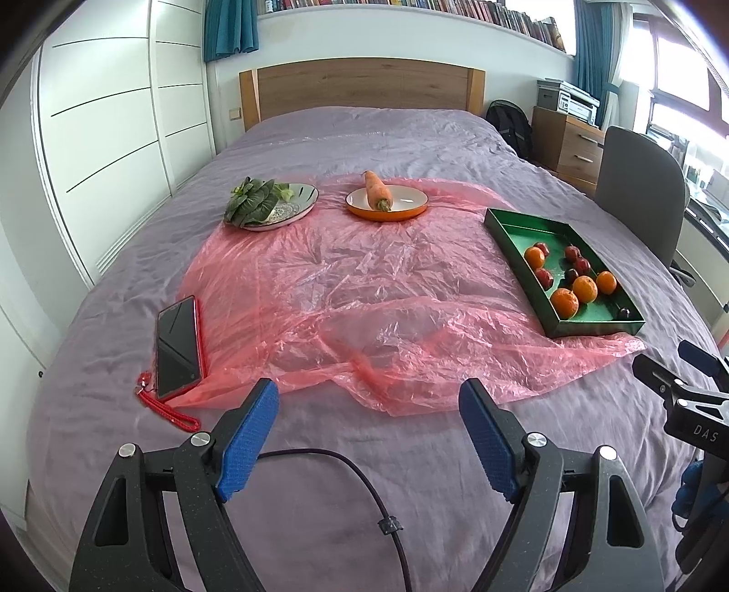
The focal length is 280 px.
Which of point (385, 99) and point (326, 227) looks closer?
point (326, 227)

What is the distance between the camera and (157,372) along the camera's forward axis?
0.883 feet

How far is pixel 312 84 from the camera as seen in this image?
4.167 ft

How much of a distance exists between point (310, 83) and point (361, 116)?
0.508 meters

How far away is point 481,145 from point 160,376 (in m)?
1.406

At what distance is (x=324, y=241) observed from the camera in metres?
0.445

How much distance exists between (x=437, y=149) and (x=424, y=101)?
2.551 feet

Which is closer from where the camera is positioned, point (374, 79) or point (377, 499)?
point (377, 499)

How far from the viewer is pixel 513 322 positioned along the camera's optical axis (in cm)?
29.5

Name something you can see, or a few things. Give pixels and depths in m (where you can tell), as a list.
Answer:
- phone (177, 334): 0.306 m
- patterned plate (298, 206)

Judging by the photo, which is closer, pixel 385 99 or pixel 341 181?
pixel 341 181

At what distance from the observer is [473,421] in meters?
0.098

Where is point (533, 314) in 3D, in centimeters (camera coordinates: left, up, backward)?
(-22.0, -0.9, -32.1)

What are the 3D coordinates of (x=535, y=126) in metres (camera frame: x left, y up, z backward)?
(-1.204, 1.287, -1.411)

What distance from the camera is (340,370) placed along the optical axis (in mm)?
264

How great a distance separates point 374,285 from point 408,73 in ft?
5.457

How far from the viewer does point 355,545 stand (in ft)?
0.512

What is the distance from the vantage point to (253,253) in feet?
1.368
